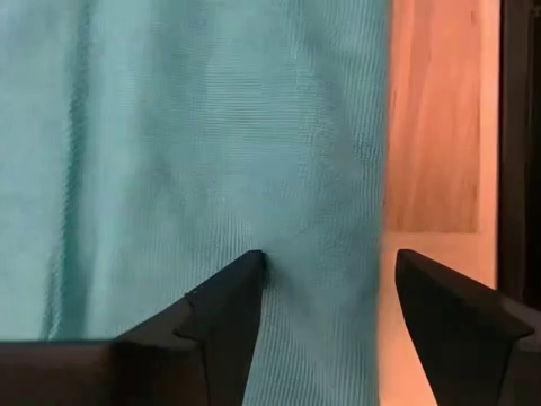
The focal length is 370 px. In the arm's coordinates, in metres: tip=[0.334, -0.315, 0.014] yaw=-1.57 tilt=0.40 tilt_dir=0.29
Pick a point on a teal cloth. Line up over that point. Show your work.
Teal cloth: at (160, 125)
Going straight down, the gripper lands at: (334, 268)
Offset right in the picture ≈ -0.059 m
Offset up in the picture ≈ 0.047 m
Picture right, in the arm's axes = (cos(yaw), sin(yaw)) = (cos(-1.57), sin(-1.57)) = (0.001, -1.000)
Picture up, in the arm's axes = (-sin(yaw), cos(yaw)) = (1.000, 0.001)
Move = offset right * picture right + offset up * picture up = -0.059 * (0.001, -1.000) + 0.047 * (1.000, 0.001) = (0.047, 0.059) m
Goal = tip + move = (0.334, -0.315) + (0.047, 0.059) = (0.381, -0.256) m
Distance to move = sqrt(0.047^2 + 0.059^2) = 0.075 m
Lined up to begin with (within 0.02 m)? 0.075 >= 0.02, so no
